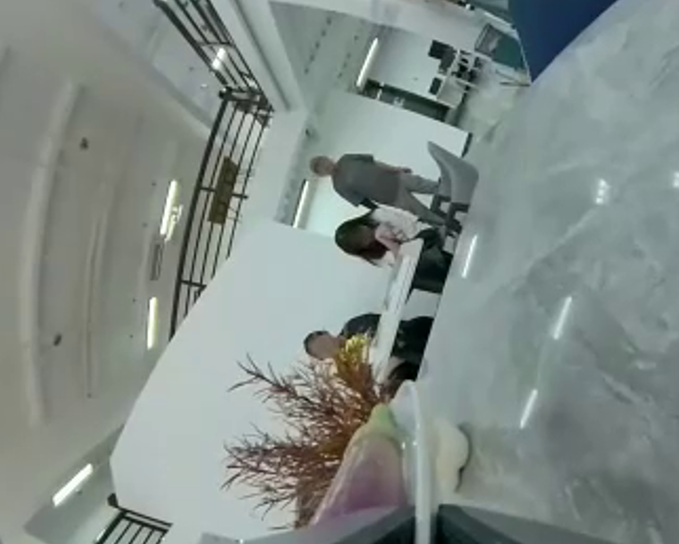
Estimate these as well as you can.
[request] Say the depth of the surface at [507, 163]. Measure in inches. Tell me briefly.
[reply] From the lens, the surface at [507, 163] is about 19 in away.
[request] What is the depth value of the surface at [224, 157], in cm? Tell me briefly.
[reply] The camera is separated from the surface at [224, 157] by 526 cm.
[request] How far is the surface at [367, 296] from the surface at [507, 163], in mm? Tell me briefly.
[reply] The distance from the surface at [367, 296] to the surface at [507, 163] is 2661 mm.
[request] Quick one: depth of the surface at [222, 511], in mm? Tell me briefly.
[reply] Relative to the camera, the surface at [222, 511] sits at a depth of 3506 mm.
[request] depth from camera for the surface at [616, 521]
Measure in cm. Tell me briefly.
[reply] In this image, the depth of the surface at [616, 521] is roughly 10 cm.
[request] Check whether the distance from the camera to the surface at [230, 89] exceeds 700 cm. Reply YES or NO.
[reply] NO
